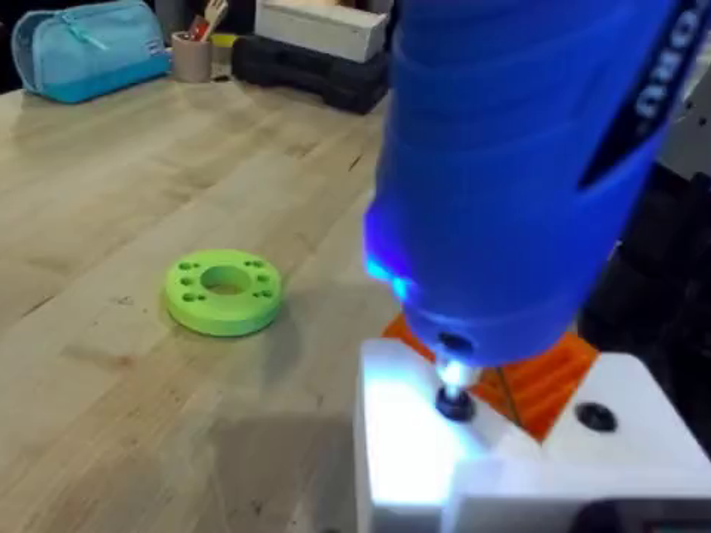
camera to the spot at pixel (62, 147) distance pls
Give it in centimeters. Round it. Looks like 57 centimeters.
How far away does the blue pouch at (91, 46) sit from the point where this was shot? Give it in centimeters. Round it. I'd estimate 65 centimeters.
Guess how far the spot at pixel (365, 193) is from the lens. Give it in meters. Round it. 0.61 meters, roughly.
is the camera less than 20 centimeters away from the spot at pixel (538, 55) yes
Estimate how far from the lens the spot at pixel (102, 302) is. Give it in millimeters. I'd say 388 millimeters.
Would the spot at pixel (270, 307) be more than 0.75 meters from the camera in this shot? no
